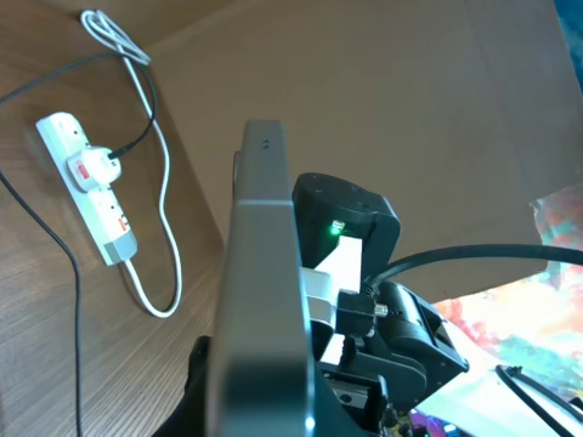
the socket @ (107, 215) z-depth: 49 cm
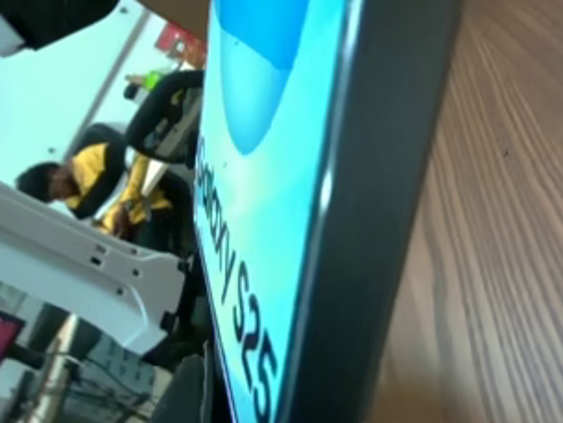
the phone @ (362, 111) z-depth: 4 cm
